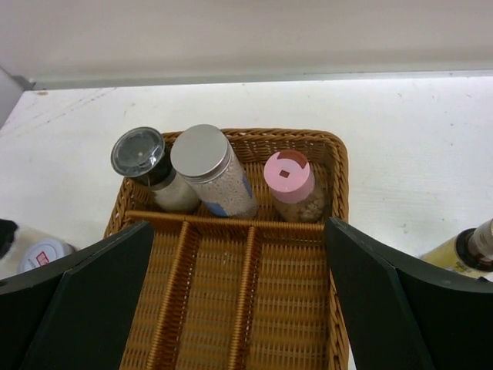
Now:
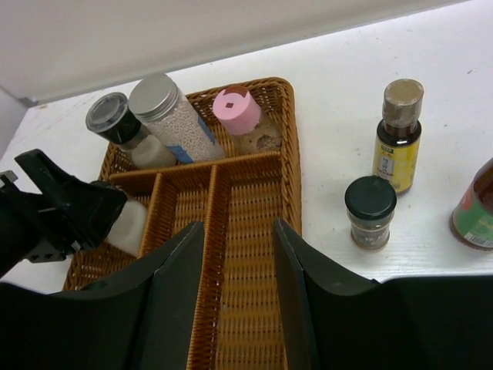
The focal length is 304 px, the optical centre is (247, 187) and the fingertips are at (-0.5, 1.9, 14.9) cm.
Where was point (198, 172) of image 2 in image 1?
[231, 227]
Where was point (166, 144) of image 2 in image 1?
[204, 200]
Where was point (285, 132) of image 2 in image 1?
[336, 202]
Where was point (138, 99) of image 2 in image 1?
[185, 155]
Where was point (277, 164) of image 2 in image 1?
[320, 235]
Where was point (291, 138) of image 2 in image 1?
[343, 212]
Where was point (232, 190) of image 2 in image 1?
[263, 246]
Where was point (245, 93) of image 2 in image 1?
[304, 163]
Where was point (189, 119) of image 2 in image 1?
[235, 179]
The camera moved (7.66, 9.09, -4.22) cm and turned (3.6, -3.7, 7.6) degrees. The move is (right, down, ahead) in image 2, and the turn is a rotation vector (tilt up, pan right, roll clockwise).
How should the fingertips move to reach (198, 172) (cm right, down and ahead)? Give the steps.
Same point in image 1: (231, 227)
Lens distortion: small
Corrected for the turn = (231, 227) rotated by (-3.6, 3.7, -7.6) degrees = (257, 247)
Parallax in y = 247 - 172 = 75 px
Pixels from centre = 247 - 187 = 60 px
Depth = (focal length · move down - pixels from centre · move ahead) / parallax = (304 · 9.09 - 60 · (-4.22)) / 75 = (2763.36 - (-253.2)) / 75 = 3016.56 / 75 = 40.2 cm
Right of the camera = (x - centre x) · depth / focal length = (198 - 247) · 40.2 / 304 = -6.5 cm
Down from the camera = (y - centre y) · depth / focal length = (172 - 187) · 40.2 / 304 = -2.0 cm
Offset = (right, down, depth) - fingertips = (-6.5, -2.0, 40.2) - (-0.5, 1.9, 14.9) = (-6.0, -3.9, 25.3) cm
Between the fingers? no
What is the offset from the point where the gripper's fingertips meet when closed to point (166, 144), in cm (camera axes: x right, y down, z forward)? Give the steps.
Same point in image 1: (204, 200)
Lens distortion: small
Corrected for the turn = (204, 200) rotated by (-3.6, 3.7, -7.6) degrees = (227, 223)
Parallax in y = 223 - 144 = 79 px
Pixels from centre = 223 - 187 = 36 px
Depth = (focal length · move down - pixels from centre · move ahead) / parallax = (304 · 9.09 - 36 · (-4.22)) / 79 = (2763.36 - (-151.92)) / 79 = 2915.28 / 79 = 36.9 cm
Right of the camera = (x - centre x) · depth / focal length = (166 - 247) · 36.9 / 304 = -9.8 cm
Down from the camera = (y - centre y) · depth / focal length = (144 - 187) · 36.9 / 304 = -5.2 cm
Offset = (right, down, depth) - fingertips = (-9.8, -5.2, 36.9) - (-0.5, 1.9, 14.9) = (-9.3, -7.1, 22.0) cm
Between the fingers? no
